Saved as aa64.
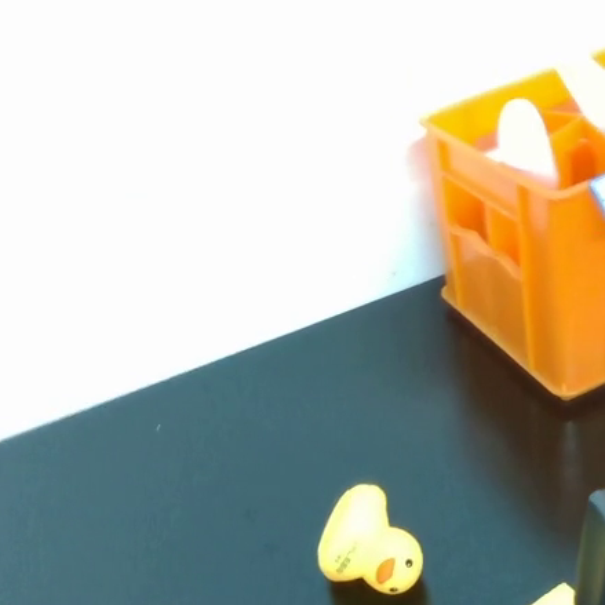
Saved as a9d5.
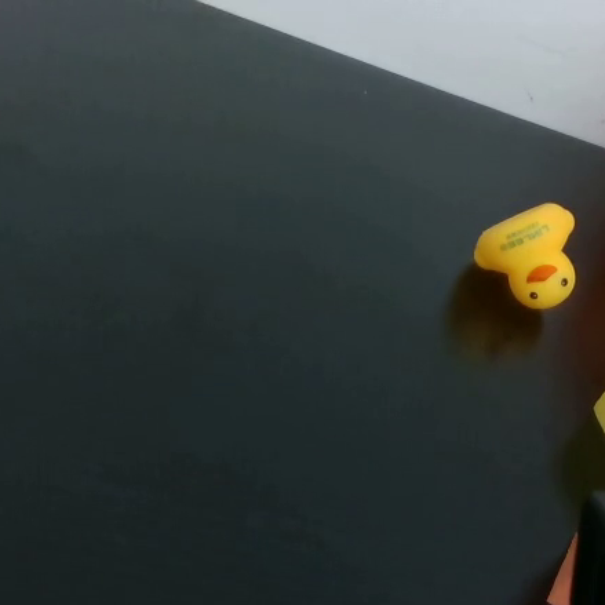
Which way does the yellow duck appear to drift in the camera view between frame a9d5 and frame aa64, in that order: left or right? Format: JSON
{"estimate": "left"}
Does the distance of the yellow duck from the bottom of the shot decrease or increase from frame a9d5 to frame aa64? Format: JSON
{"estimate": "decrease"}
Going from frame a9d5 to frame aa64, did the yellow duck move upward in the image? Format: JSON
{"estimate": "no"}
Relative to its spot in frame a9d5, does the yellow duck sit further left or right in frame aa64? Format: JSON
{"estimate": "left"}
